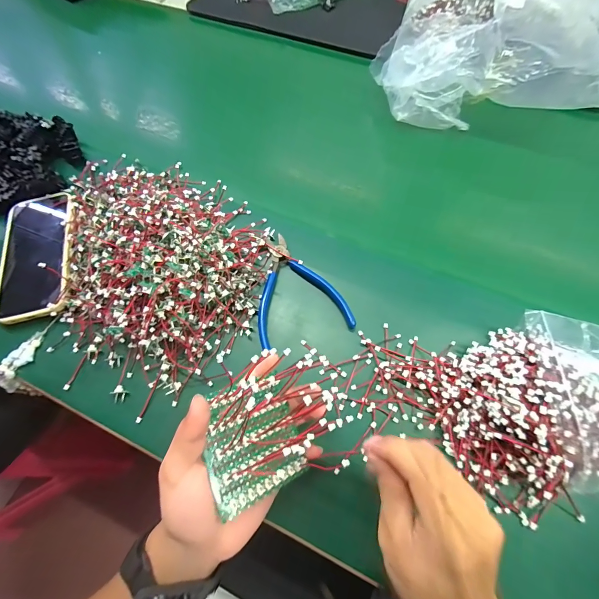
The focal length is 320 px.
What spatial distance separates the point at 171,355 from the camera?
1.092 feet

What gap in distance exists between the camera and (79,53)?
0.773m

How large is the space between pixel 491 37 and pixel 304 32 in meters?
0.414

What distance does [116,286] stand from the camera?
33.2 cm

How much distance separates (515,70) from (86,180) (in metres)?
0.583

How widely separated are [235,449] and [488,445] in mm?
220

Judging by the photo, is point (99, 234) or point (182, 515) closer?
point (182, 515)

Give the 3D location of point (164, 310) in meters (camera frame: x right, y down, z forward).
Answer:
(-0.134, 0.011, 0.317)

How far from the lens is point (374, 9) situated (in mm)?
682

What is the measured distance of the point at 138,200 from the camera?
1.225 feet

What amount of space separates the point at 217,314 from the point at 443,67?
0.450 meters

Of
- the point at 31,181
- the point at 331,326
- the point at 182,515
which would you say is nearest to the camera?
the point at 182,515

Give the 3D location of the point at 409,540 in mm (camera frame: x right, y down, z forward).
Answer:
(68, 149, 197)

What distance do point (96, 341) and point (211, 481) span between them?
0.687 feet

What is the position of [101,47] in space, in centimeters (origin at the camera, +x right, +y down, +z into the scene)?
(-48.5, -61.7, 78.3)

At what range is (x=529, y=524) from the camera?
0.268 metres

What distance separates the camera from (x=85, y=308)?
1.137 feet

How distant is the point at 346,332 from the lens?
0.349 meters

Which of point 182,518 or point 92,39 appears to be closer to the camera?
point 182,518

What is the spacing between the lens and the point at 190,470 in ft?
0.742

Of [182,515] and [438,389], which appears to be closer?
[182,515]

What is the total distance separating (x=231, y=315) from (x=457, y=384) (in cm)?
23.3

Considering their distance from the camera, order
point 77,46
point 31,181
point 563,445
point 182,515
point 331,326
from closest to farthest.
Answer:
1. point 182,515
2. point 563,445
3. point 331,326
4. point 31,181
5. point 77,46
